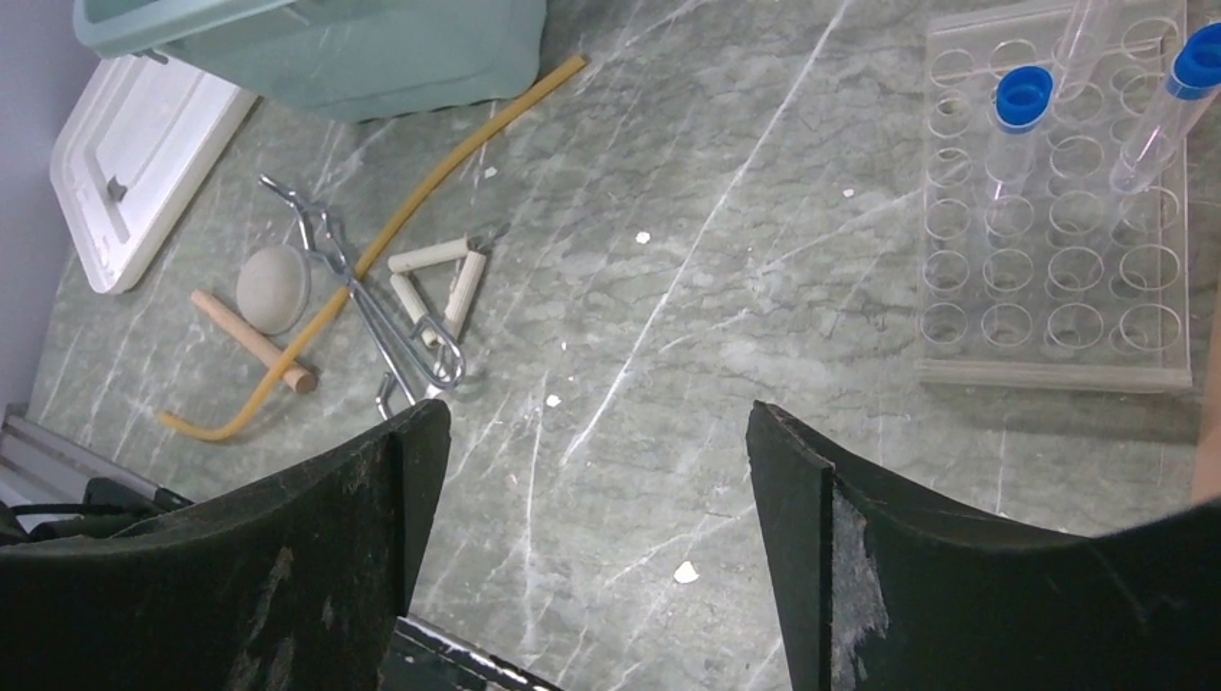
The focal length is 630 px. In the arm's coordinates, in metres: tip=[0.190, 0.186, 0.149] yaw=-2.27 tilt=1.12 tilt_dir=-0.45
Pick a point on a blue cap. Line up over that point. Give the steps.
Blue cap: at (1024, 92)
Where the gripper would land: (759, 439)
Gap right in the picture ≈ 0.102 m
Gap up in the picture ≈ 0.091 m
Picture right, in the arm's axes = (cos(yaw), sin(yaw)) = (cos(-2.27), sin(-2.27)) = (-0.644, -0.765)
Picture up, in the arm's axes = (-sin(yaw), cos(yaw)) = (0.765, -0.644)
Move = gap right · picture right + gap up · picture up = 0.102 · (-0.644, -0.765) + 0.091 · (0.765, -0.644) = (0.004, -0.137) m
Goal = tip + move = (0.190, 0.186) + (0.004, -0.137) = (0.194, 0.049) m
Distance to move = √(0.004² + (-0.137)²) = 0.137 m
Already lined up (within 0.02 m)? 0.137 ≥ 0.02, so no
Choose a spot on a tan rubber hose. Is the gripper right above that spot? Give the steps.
Tan rubber hose: at (213, 435)
Where the gripper would land: (759, 439)
Gap right in the picture ≈ -0.388 m
Gap up in the picture ≈ 0.008 m
Picture right, in the arm's axes = (cos(yaw), sin(yaw)) = (cos(-2.27), sin(-2.27)) = (-0.644, -0.765)
Picture up, in the arm's axes = (-sin(yaw), cos(yaw)) = (0.765, -0.644)
Move = gap right · picture right + gap up · picture up = -0.388 · (-0.644, -0.765) + 0.008 · (0.765, -0.644) = (0.256, 0.292) m
Goal = tip + move = (0.190, 0.186) + (0.256, 0.292) = (0.446, 0.478) m
Distance to move = √(0.256² + 0.292²) = 0.388 m
Lined up (within 0.02 m)? 0.388 ≥ 0.02, so no
